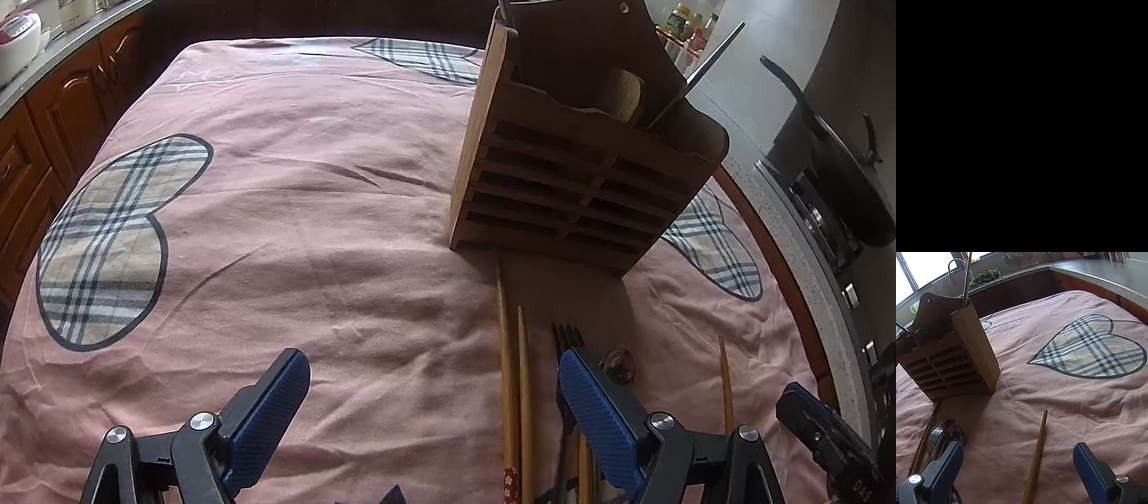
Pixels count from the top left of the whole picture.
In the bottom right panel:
- straight-line distance the single chopstick at pixel (1033, 469) to the spot at (916, 382): 25.5 cm.
- Euclidean distance the spot at (1135, 380) to the spot at (1138, 372): 1.8 cm.
- the single chopstick at pixel (1033, 469) depth: 15.5 cm.
- the spot at (1138, 372) depth from viewpoint: 20.0 cm.
- range to the spot at (1135, 380): 19.2 cm.
- the spot at (916, 382) z-depth: 28.0 cm.
